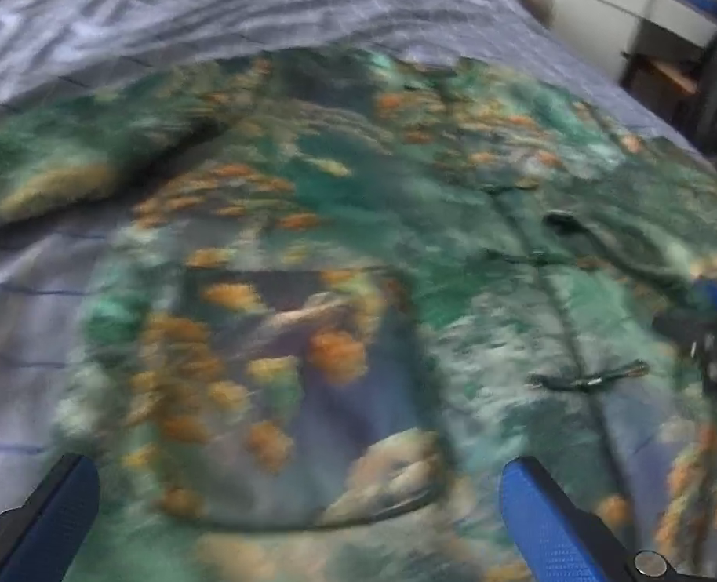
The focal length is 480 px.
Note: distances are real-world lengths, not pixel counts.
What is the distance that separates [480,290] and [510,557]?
0.146 meters

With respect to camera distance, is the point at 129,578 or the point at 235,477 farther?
the point at 235,477

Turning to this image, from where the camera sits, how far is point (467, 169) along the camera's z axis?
0.393m

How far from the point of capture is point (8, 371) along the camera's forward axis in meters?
0.203

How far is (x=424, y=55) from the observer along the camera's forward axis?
640mm

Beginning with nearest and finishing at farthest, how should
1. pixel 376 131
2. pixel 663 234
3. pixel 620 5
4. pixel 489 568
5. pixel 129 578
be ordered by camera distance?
pixel 129 578
pixel 489 568
pixel 663 234
pixel 376 131
pixel 620 5

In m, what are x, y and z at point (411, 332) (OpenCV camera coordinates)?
(0.027, 0.021, 0.244)

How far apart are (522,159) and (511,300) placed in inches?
8.11

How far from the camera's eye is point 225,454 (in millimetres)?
184

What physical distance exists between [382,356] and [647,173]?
0.357 meters

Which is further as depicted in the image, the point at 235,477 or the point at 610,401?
the point at 610,401

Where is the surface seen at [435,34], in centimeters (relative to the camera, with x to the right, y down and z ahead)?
(14.4, -44.4, 75.0)

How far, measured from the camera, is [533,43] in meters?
0.850

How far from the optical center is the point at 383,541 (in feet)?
0.567

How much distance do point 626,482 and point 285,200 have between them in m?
0.264

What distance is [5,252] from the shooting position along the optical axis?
0.261 metres

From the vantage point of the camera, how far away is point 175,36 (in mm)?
574

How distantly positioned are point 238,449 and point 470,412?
106 millimetres

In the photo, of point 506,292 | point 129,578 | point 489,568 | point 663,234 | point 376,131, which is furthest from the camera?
point 376,131

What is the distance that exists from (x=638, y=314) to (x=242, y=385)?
243 millimetres

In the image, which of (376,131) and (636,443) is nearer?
(636,443)

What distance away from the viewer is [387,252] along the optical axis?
0.284 metres

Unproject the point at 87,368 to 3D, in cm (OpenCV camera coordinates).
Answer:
(-12.4, 3.5, 19.6)
